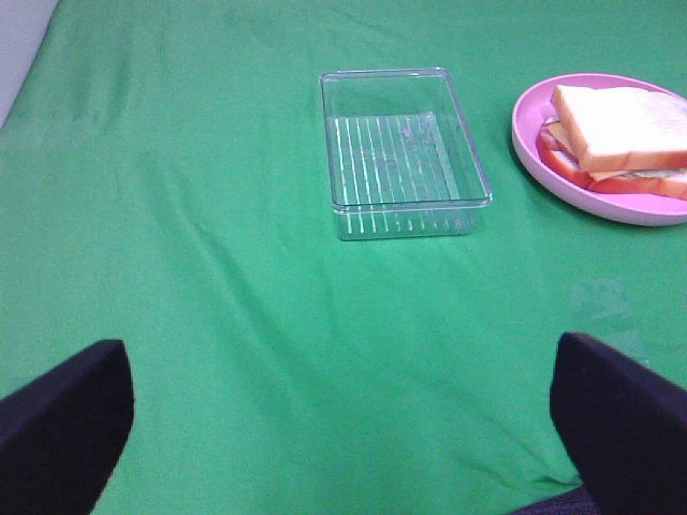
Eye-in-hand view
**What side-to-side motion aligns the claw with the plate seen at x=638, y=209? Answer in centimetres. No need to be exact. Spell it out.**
Right twenty-six centimetres

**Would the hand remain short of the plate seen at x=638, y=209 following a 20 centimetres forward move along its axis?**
Yes

